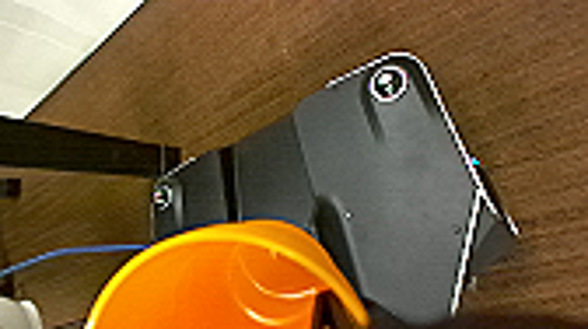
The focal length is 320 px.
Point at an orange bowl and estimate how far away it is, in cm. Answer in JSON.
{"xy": [229, 274], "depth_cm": 15.4}
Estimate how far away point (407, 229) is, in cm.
43.1
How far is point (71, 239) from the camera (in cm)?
117.5
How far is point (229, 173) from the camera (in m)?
0.678
